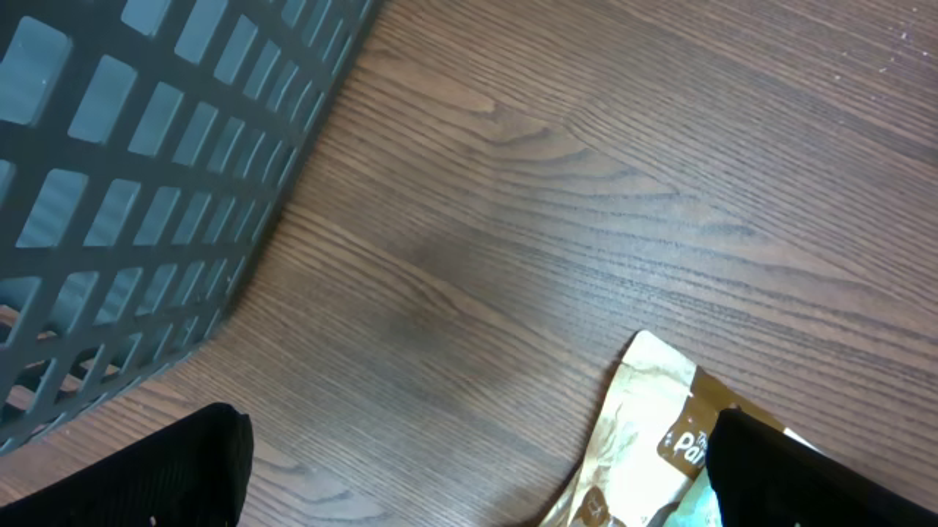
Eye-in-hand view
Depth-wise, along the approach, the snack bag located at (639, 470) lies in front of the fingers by 13.9 centimeters.
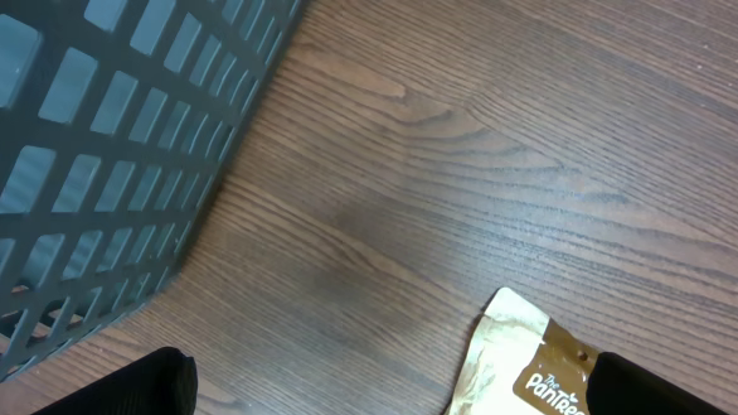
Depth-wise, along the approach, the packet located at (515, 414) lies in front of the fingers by 13.5 centimeters.
